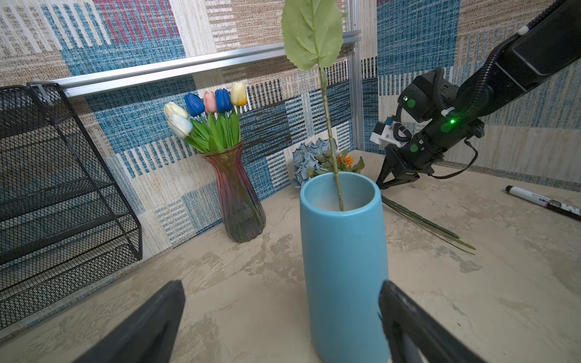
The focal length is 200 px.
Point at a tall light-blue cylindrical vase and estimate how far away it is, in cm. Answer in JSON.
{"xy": [343, 237], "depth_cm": 16.2}
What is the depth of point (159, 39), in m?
0.432
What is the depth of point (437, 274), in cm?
32.3
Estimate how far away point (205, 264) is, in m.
0.442
